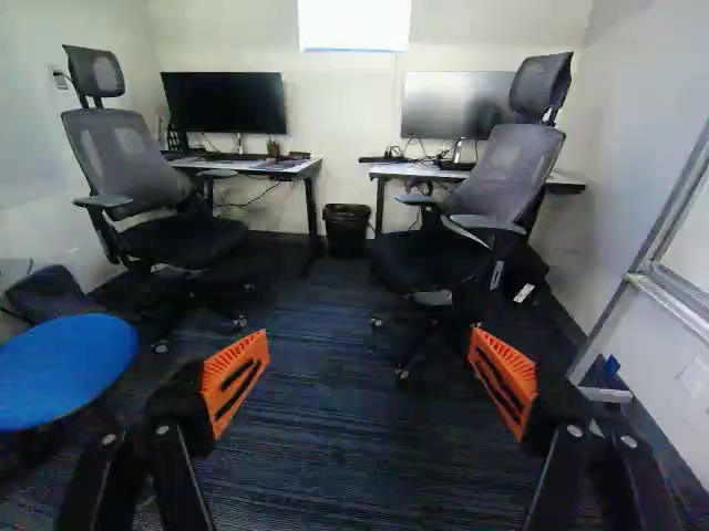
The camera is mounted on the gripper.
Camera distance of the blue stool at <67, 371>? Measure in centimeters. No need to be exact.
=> 56 centimeters
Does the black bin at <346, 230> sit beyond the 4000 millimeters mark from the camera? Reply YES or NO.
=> NO
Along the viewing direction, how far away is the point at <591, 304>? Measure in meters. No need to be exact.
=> 1.36 meters
